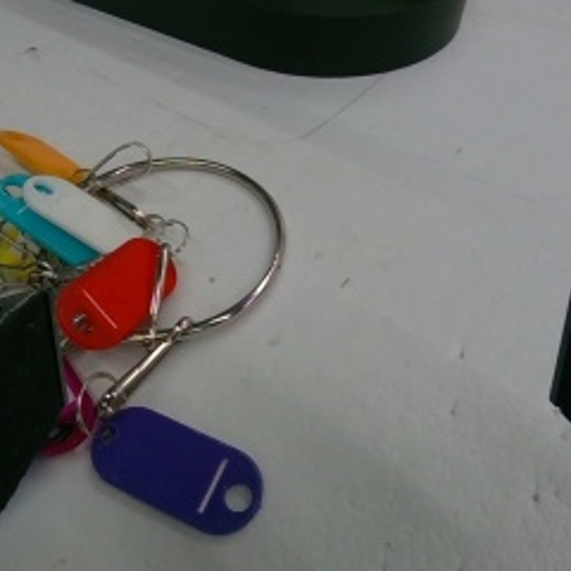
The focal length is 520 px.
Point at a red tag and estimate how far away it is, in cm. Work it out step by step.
Pixel: (110, 291)
Endpoints: (94, 262), (139, 329)
Size in pixels = √((139 - 94)² + (329 - 262)²) = 81 px
Actual size ≈ 2.4 cm
Depth = focal length · actual size / size in pixels = 520 · 2.4 / 81 = 15.4 cm
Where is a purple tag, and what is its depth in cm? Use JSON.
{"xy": [179, 467], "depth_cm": 13.2}
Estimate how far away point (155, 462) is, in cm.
13.3
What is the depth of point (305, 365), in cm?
15.5
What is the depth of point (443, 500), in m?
0.130
